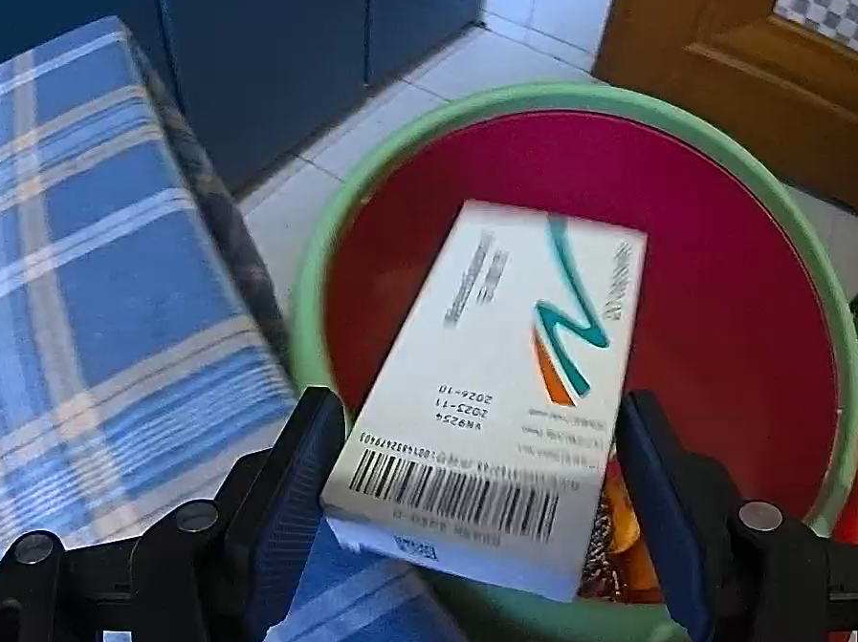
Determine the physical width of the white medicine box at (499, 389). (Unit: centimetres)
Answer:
4.7cm, roughly.
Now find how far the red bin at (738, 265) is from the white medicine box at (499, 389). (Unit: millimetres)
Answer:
Looks like 234mm.
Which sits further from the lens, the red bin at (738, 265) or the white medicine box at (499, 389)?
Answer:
It's the red bin.
